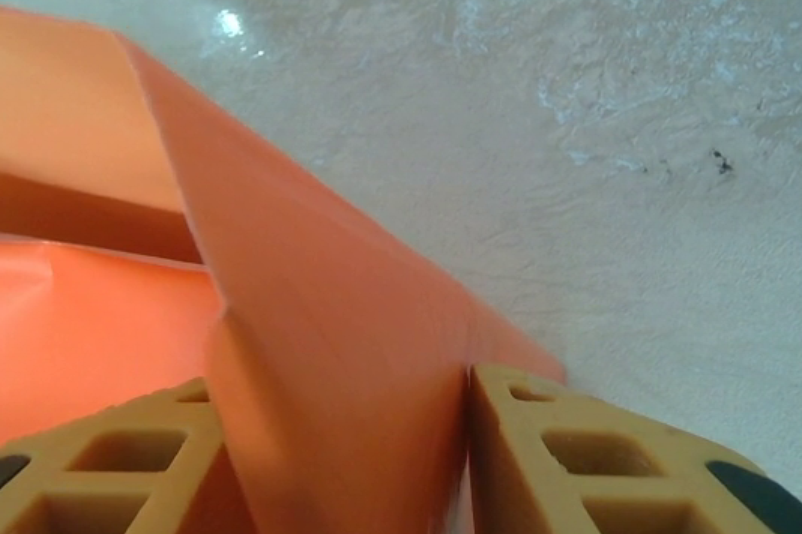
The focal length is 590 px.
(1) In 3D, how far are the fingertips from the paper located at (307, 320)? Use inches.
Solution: I'd put it at 1.2 in.
